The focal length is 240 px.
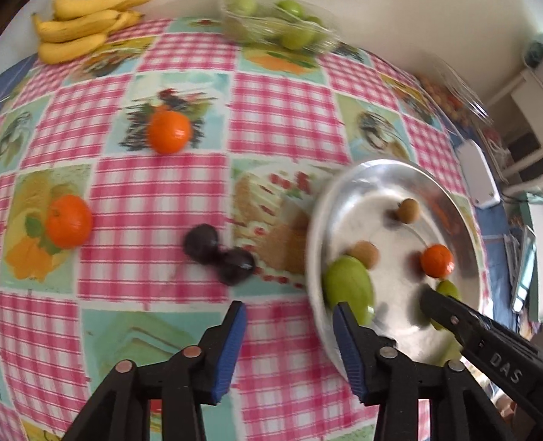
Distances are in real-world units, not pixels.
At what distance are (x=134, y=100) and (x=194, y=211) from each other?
0.152 m

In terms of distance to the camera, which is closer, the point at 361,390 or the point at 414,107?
the point at 361,390

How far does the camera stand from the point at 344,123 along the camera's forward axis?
0.832ft

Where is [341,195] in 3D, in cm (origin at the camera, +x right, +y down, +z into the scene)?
(5.7, -2.1, 18.9)

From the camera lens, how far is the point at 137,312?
140 mm

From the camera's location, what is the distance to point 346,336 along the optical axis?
8.6 centimetres

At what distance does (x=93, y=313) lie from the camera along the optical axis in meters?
0.129

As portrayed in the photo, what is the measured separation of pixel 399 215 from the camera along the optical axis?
218 mm

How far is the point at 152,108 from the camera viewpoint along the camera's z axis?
0.656 feet

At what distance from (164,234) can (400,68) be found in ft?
1.769

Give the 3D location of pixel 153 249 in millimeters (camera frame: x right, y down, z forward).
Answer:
(-88, 19, 159)

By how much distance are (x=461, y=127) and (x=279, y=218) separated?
0.514 meters

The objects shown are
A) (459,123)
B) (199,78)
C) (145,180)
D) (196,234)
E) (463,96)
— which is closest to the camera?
(196,234)

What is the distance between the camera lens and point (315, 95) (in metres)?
0.258

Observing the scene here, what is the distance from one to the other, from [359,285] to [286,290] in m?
0.055

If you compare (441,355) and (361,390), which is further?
(441,355)

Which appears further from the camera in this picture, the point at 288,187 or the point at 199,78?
the point at 199,78

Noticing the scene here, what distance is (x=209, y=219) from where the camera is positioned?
0.583 feet

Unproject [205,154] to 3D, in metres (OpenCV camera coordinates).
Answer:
(-0.057, -0.058, 0.195)

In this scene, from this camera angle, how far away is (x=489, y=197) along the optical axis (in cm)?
26.1

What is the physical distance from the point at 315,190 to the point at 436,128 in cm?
31.0

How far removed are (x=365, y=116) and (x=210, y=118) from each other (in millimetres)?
193

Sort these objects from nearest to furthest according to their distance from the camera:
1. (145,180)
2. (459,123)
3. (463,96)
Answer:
1. (145,180)
2. (463,96)
3. (459,123)
